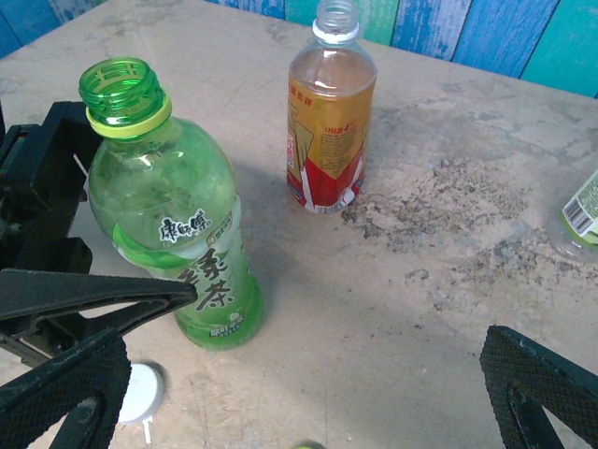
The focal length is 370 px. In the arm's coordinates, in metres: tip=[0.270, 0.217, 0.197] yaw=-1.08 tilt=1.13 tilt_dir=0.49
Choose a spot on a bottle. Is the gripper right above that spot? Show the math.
Bottle: pixel (164, 201)
Spot straight below the gripper: (310, 439)
Offset right in the picture ≈ -0.059 m
Offset up in the picture ≈ 0.069 m
Picture right, in the arm's axes = (cos(yaw), sin(yaw)) = (cos(-1.08), sin(-1.08)) = (0.471, -0.882)
Picture up, in the arm's axes = (-sin(yaw), cos(yaw)) = (0.882, 0.471)
Move = offset right * picture right + offset up * picture up = -0.059 * (0.471, -0.882) + 0.069 * (0.882, 0.471) = (0.033, 0.085) m
Target = tip + move = (0.270, 0.217) + (0.033, 0.085) = (0.303, 0.302) m
Length of the move = sqrt(0.033^2 + 0.085^2) = 0.091 m
Lined up (within 0.02 m)? 0.091 >= 0.02, so no
